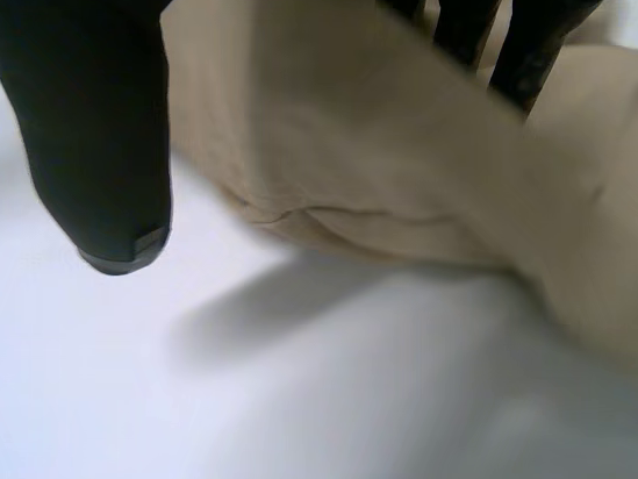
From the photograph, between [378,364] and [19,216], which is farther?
[19,216]

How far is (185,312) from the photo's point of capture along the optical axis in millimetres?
272

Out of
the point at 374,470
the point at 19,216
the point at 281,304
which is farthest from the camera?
the point at 19,216

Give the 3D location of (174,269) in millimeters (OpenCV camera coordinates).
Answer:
(-90, 18, 285)

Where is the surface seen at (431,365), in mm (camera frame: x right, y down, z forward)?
(59, 66, 243)

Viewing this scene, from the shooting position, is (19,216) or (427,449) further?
(19,216)

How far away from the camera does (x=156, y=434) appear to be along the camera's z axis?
24.5 centimetres

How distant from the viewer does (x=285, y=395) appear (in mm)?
245

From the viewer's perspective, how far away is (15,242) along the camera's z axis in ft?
1.010

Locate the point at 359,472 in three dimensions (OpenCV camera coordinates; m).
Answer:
(0.020, 0.114, 0.227)

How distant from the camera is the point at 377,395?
240 millimetres

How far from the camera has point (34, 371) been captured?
0.266 meters

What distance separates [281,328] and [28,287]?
0.170 m

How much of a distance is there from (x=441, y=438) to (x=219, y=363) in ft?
0.404

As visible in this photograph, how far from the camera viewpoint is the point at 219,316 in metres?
0.269

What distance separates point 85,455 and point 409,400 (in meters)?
0.174

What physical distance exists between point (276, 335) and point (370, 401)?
0.205ft

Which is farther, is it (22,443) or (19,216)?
(19,216)

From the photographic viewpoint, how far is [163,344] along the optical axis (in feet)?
0.870

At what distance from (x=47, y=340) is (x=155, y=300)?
0.069 m

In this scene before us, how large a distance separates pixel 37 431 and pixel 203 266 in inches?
4.99

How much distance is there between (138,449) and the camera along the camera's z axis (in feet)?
0.794

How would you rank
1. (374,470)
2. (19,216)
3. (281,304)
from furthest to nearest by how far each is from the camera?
(19,216) → (281,304) → (374,470)
